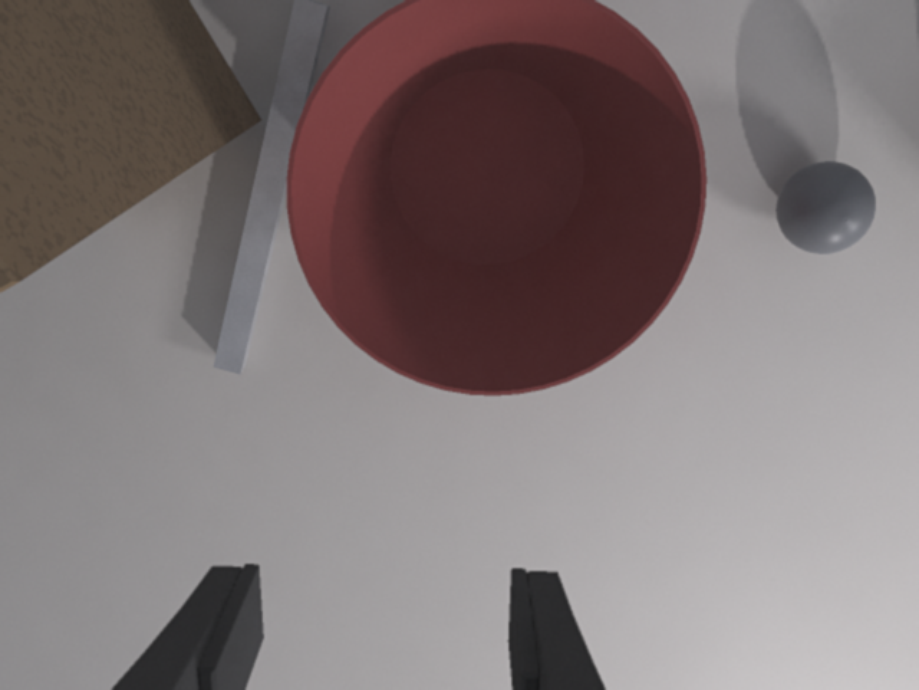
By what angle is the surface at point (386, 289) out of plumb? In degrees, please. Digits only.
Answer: 26
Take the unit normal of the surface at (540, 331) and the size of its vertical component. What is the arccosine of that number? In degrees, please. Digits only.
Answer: 65
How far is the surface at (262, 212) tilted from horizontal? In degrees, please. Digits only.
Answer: 0
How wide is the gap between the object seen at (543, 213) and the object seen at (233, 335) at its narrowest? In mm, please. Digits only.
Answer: 31
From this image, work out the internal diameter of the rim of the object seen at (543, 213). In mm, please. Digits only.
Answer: 148
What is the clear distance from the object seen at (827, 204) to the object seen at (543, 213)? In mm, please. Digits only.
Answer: 66
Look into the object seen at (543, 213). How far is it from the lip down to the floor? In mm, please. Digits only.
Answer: 68
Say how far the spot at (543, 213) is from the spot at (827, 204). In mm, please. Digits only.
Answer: 118
